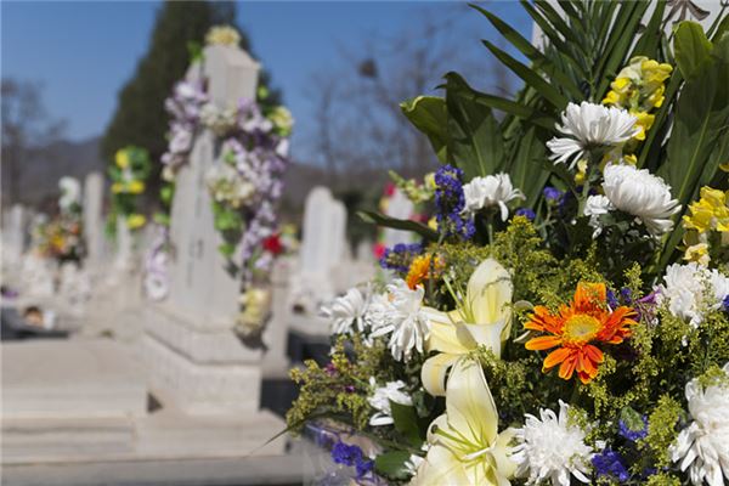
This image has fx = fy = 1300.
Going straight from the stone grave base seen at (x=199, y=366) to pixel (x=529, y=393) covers 2.56 m.
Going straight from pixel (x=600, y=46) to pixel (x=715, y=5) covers 0.24 m.
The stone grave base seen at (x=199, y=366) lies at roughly 4.88 m from the camera.
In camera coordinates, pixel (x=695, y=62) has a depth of 2.53 m.
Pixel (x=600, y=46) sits 2.66 m from the camera.
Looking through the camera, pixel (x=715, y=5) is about 2.62 m away.
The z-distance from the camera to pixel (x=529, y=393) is 2.51 m.
